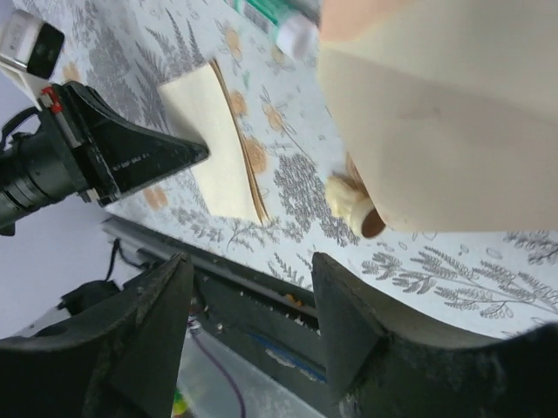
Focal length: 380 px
The real-world distance between the spot at pixel (366, 222) and the spot at pixel (130, 181) is approximately 20 cm.
The distance of the spot at pixel (462, 223) from the spot at pixel (225, 45) is about 19 cm.
Along the optical axis, the spot at pixel (293, 314) is offset behind the spot at pixel (366, 222) by 14 cm.
In this image, the depth of the spot at pixel (225, 45) is roughly 25 cm.
From the lens, the spot at pixel (130, 181) is about 31 cm away.
Looking through the camera, the spot at pixel (78, 94) is about 28 cm away.
